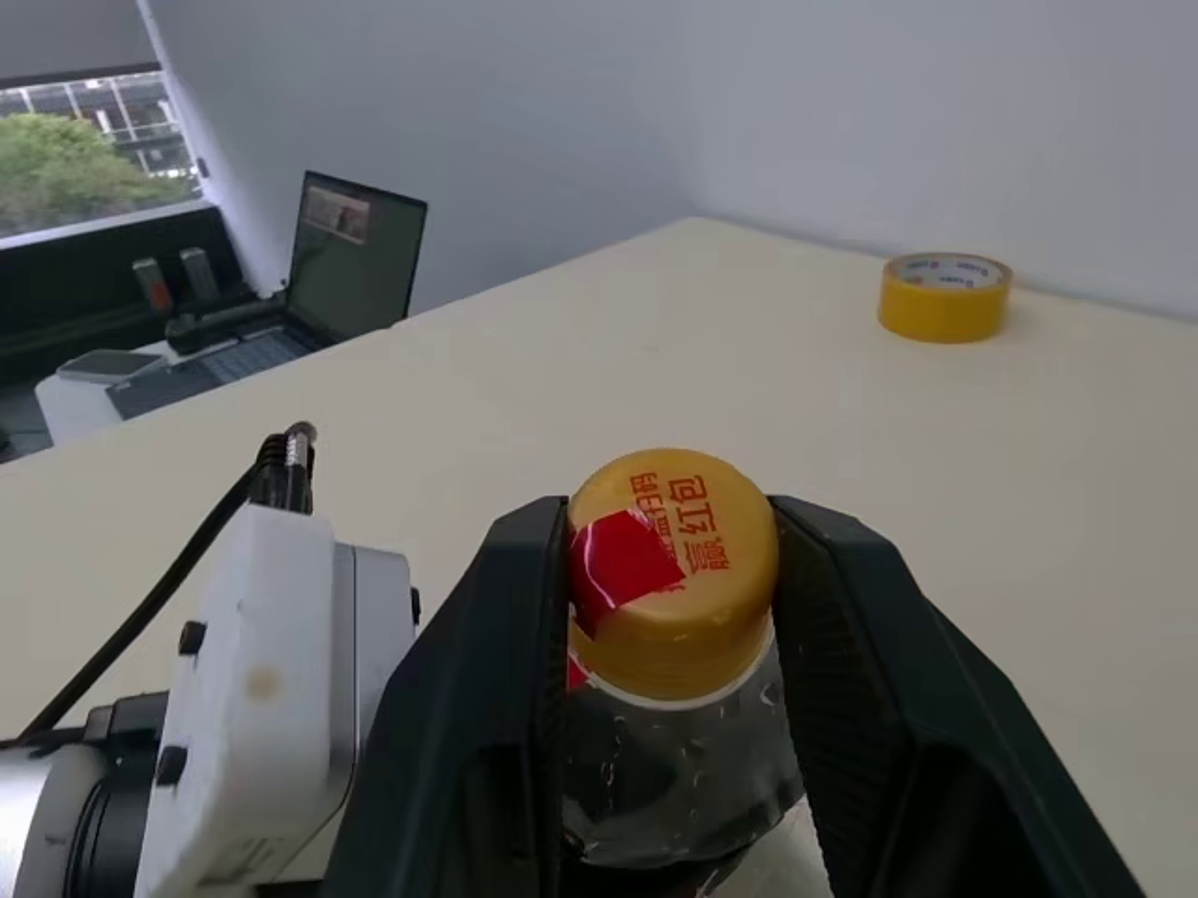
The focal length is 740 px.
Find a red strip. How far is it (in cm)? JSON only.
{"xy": [622, 562], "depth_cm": 8.7}
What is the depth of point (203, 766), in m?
0.095
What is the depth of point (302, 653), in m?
0.103
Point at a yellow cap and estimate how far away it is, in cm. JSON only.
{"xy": [684, 640], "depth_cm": 8.4}
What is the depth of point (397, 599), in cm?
12.4
